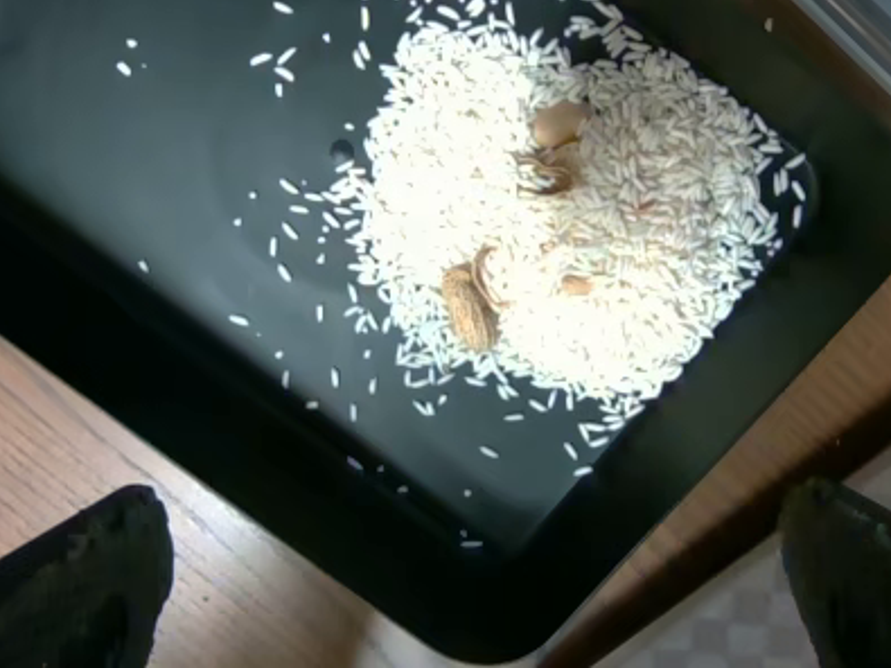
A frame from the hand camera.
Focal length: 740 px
Q1. Quick one: lateral offset from the jaws to the black tray at (66, 170)? I need it in centimetres. Just the number. Use signs: + is right.
A1. -13.1

Q2. In gripper-forward terms, how far away is the black tray at (66, 170) from the tips? I need it in centimetres. Just the number.
A2. 15.6

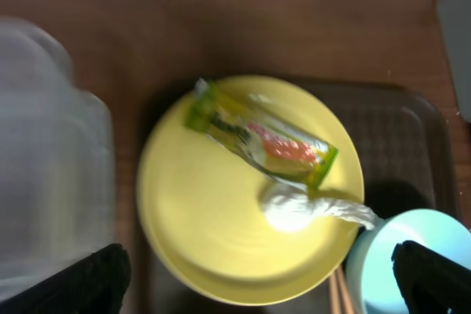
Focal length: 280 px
Q3. Quick one: lateral offset from the jaws to the yellow plate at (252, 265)? I need it in centimetres. Just the number. Positive means right.
A3. -0.5

Q4. In gripper-forward terms, how far away is the yellow plate from the tips? I need it in centimetres. Just the number.
A4. 10.4

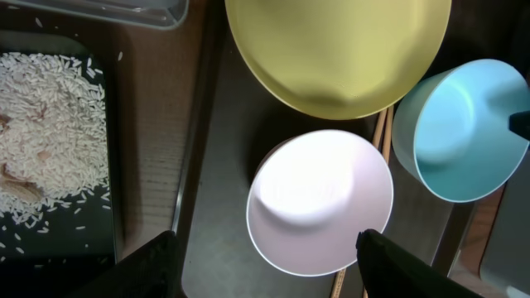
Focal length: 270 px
Q5. Quick one: lateral offset from the jaws to the yellow plate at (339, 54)? I need it in centimetres. Just the number. Positive means right.
A5. 6.3

Q6. In gripper-forward terms, how far away is the rice at (52, 103) from the tips? I need it in centimetres. Just the number.
A6. 11.5

